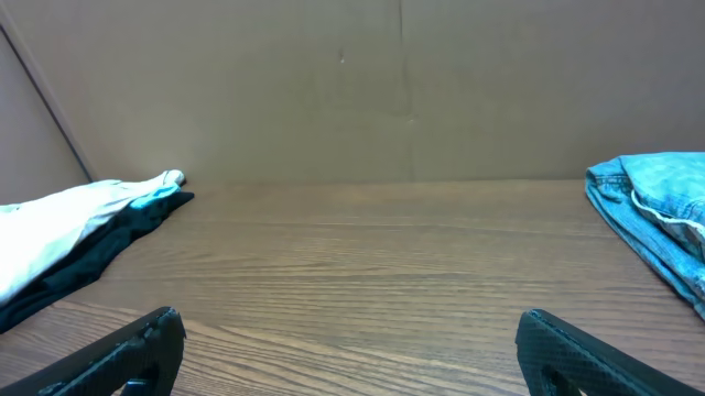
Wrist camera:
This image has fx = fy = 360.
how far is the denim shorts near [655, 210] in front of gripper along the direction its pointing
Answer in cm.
25.6 cm.
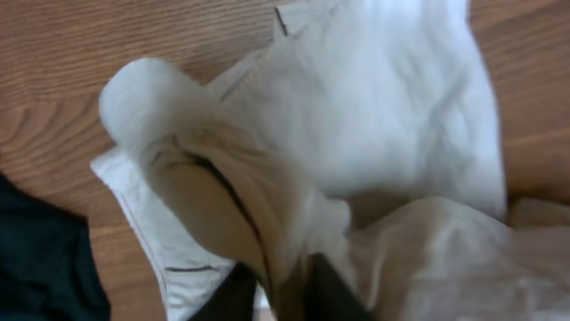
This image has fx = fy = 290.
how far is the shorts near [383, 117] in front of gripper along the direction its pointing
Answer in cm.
16.5 cm.
